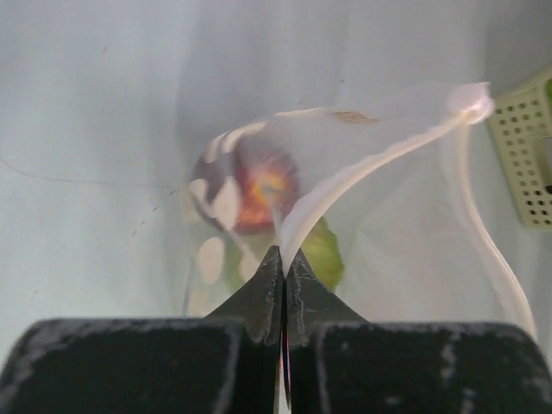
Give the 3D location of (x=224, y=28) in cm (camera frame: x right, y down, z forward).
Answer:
(-4.7, -16.4, 34.3)

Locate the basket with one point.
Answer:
(538, 141)

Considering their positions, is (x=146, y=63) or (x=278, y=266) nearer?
(x=278, y=266)

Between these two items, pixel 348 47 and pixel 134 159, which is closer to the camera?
pixel 134 159

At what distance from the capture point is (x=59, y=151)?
0.954 feet

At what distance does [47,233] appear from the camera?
0.942ft

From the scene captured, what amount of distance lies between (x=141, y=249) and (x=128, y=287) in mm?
33

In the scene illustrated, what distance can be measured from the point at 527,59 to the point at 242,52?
17.49 inches

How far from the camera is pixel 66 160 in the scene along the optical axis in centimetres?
29.3

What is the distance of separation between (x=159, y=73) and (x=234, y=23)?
3.43 inches

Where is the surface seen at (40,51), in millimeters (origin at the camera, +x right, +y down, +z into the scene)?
(-178, -118, 285)

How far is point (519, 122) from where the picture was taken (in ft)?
1.460

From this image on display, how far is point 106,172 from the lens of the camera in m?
0.304

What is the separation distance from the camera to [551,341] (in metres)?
0.544

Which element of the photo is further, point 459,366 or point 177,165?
point 177,165

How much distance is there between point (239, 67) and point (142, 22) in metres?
0.088

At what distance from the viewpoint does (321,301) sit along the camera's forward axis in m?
0.090

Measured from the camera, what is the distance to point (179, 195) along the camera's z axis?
32.7cm
